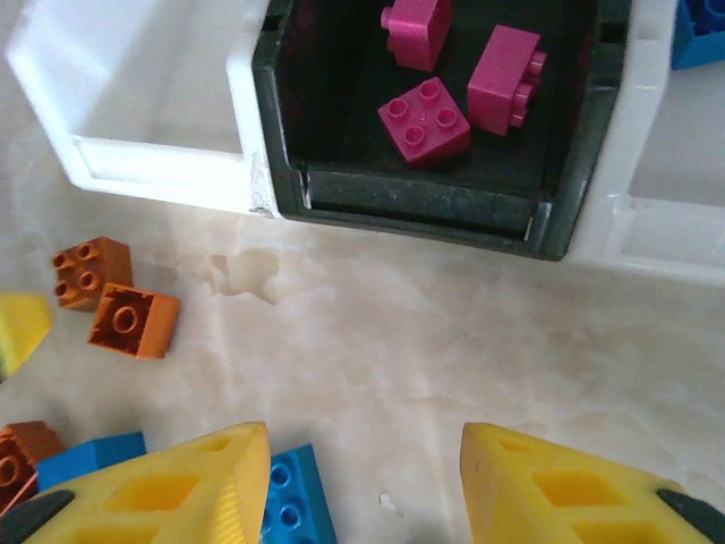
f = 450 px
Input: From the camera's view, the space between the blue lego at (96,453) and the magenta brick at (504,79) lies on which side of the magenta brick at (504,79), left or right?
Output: Left
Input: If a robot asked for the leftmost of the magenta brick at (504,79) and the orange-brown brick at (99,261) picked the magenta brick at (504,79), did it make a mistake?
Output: Yes
